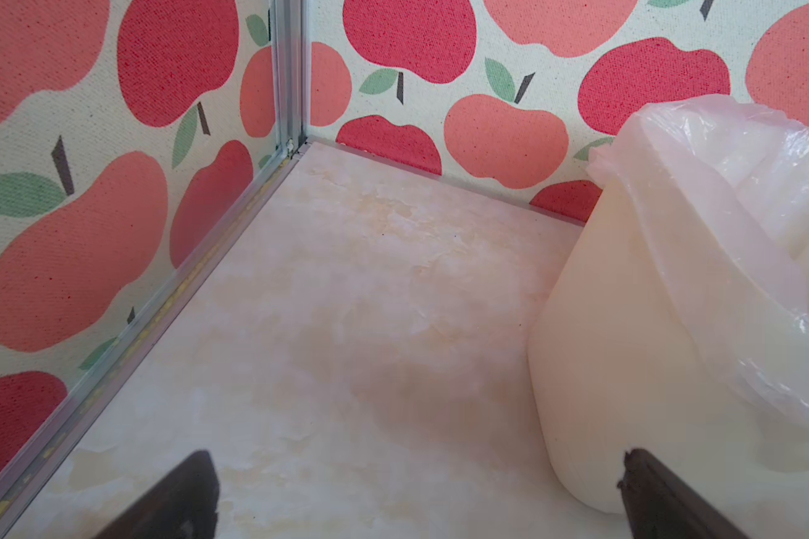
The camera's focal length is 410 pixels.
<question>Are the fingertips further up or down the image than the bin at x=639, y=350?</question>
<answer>down</answer>
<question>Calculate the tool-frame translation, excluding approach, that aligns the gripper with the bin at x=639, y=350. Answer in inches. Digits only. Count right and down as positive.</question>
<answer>[5.4, 3.7]</answer>
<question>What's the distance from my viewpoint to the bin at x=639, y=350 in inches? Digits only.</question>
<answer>10.3</answer>
